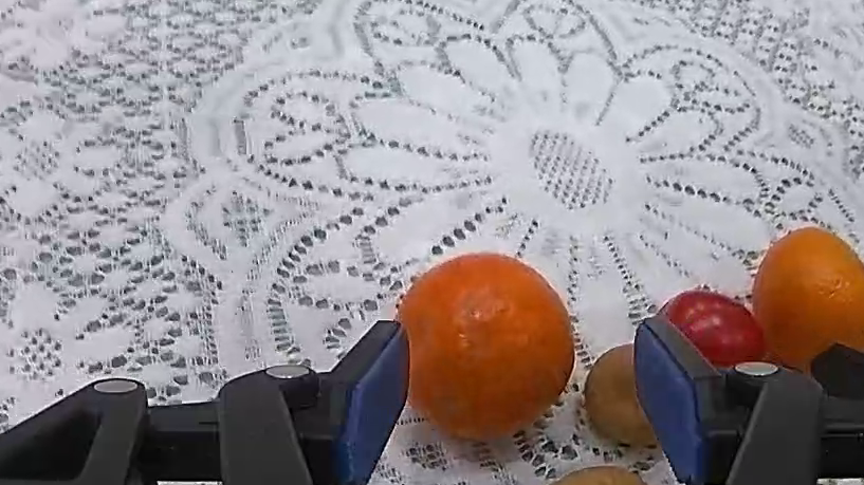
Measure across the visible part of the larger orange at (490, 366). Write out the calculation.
Actual size ~ 4.4 cm
Endpoints: (475, 253), (500, 436)
Apparent size = sqrt((500 - 475)**2 + (436 - 253)**2) = 185 px
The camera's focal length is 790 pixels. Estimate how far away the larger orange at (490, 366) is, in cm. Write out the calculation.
Distance from the camera = focal length * actual size / apparent size = 790 * 4.4 / 185 = 18.8 cm
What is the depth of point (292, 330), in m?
0.202
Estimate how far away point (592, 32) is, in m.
0.344
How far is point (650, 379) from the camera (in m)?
0.129
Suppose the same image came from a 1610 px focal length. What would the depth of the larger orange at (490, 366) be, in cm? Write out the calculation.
Distance from the camera = focal length * actual size / apparent size = 1610 * 4.4 / 185 = 38.3 cm
